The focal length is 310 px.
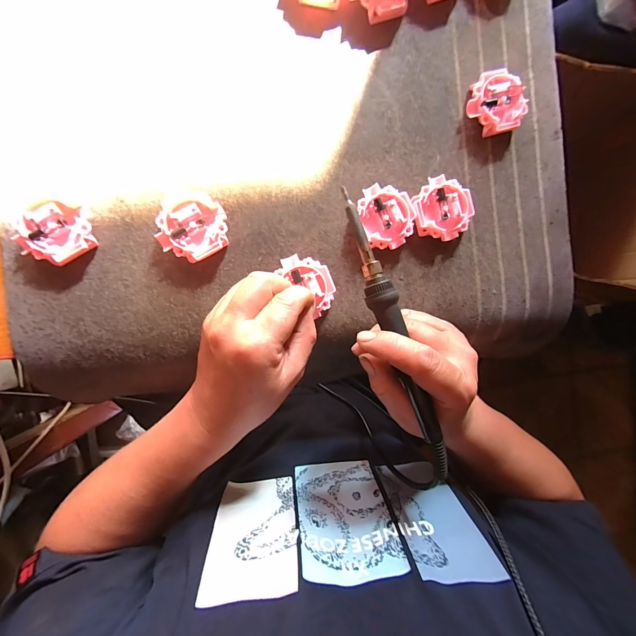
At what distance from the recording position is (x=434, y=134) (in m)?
0.282

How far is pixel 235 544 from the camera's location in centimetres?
22.3

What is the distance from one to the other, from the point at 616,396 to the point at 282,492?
1321mm

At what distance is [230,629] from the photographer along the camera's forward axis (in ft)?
0.574

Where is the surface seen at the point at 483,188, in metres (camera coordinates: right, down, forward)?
(0.155, -0.122, 0.289)

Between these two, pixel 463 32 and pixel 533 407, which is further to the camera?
pixel 533 407

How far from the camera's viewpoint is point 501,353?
1.125 ft

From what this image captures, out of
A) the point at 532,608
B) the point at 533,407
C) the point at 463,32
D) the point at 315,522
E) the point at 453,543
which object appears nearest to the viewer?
the point at 532,608

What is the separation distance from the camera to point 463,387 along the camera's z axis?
19.8cm

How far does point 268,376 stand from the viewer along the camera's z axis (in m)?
0.204

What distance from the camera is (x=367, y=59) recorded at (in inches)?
10.75

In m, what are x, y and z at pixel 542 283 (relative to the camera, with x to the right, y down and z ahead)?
(0.217, -0.033, 0.297)

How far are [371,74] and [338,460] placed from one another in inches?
14.74

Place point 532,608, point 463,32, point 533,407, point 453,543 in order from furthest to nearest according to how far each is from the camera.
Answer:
point 533,407
point 463,32
point 453,543
point 532,608

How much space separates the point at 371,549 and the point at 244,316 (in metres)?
0.198

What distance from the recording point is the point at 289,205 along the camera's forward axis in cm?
26.7

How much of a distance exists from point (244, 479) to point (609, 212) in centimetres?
86.6

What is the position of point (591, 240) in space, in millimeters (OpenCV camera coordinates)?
(619, -174, 695)

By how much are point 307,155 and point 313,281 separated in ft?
0.370

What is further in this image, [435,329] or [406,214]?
[406,214]

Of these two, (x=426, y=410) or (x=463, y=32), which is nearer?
(x=426, y=410)

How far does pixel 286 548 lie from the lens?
22.1 cm

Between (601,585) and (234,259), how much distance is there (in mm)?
369
